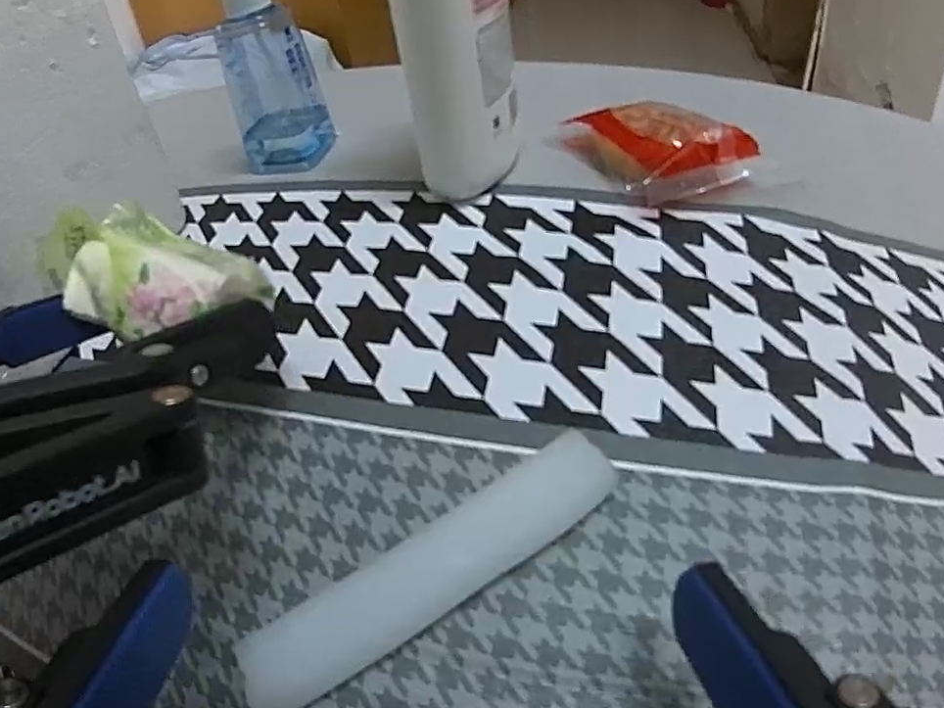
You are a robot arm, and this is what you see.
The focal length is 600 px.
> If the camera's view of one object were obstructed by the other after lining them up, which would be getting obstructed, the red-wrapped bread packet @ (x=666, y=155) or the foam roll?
the red-wrapped bread packet
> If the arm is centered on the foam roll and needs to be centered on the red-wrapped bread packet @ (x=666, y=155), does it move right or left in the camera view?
right
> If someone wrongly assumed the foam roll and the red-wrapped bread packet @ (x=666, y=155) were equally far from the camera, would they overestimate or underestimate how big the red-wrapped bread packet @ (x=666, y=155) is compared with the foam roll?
underestimate
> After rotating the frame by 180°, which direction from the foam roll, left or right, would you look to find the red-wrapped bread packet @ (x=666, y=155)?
left
